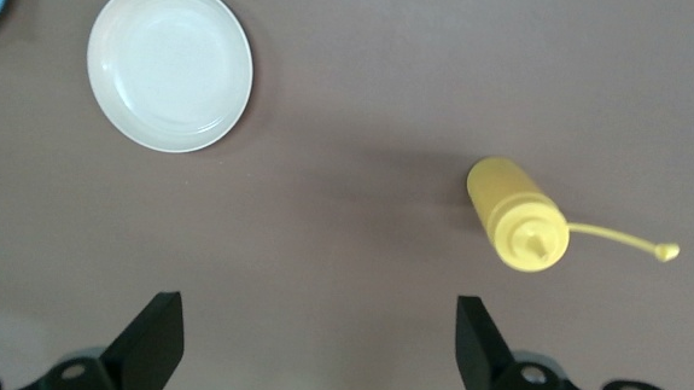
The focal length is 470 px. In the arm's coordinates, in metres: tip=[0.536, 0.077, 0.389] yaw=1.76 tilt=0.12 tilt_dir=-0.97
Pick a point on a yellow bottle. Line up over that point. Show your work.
Yellow bottle: pixel (526, 226)
Going straight down, the gripper lands at: (378, 133)
Error right in the image ≈ 0.129 m
Error up in the image ≈ -0.049 m
Image right, in the arm's axes = (cos(yaw), sin(yaw)) = (cos(1.76), sin(1.76)) = (-0.188, 0.982)
Image up, in the arm's axes = (-sin(yaw), cos(yaw)) = (-0.982, -0.188)
Move = error right · image right + error up · image up = 0.129 · (-0.188, 0.982) + (-0.049) · (-0.982, -0.188) = (0.024, 0.136) m
Target = tip + move = (0.536, 0.077) + (0.024, 0.136) = (0.560, 0.213) m
Length of the move = √(0.024² + 0.136²) = 0.138 m
Lined up to begin with (within 0.02 m)? 0.138 ≥ 0.02, so no
